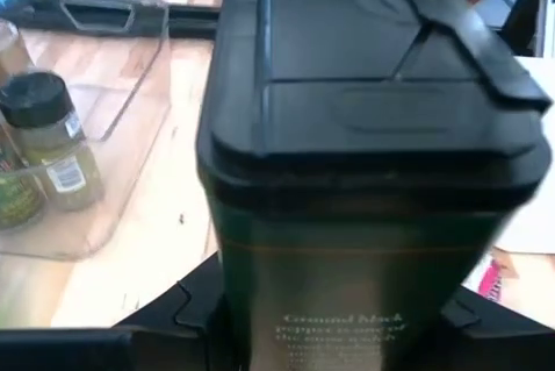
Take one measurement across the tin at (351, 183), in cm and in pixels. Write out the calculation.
Actual size ~ 3.4 cm
Edge pixels: (202, 183), (539, 183)
Apparent size = 539 - 202 = 337 px
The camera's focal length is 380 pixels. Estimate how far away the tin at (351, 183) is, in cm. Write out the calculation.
Depth = focal length * actual size / apparent size = 380 * 3.4 / 337 = 3.8 cm
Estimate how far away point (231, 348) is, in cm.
7.6
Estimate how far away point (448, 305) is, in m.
0.065
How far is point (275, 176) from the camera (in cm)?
3.8
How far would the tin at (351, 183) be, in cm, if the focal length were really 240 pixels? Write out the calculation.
Depth = focal length * actual size / apparent size = 240 * 3.4 / 337 = 2.4 cm
